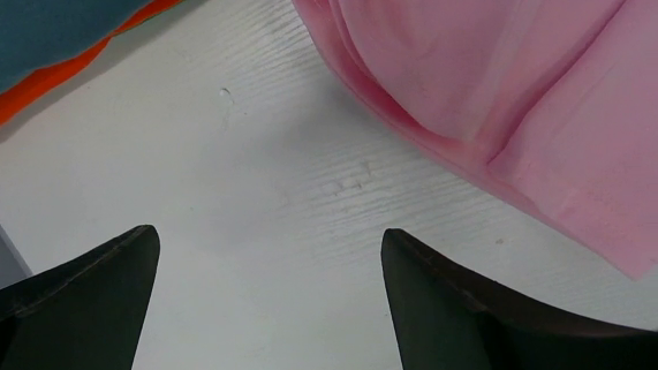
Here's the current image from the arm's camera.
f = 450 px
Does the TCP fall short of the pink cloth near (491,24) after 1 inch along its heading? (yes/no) Yes.
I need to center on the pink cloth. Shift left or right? right
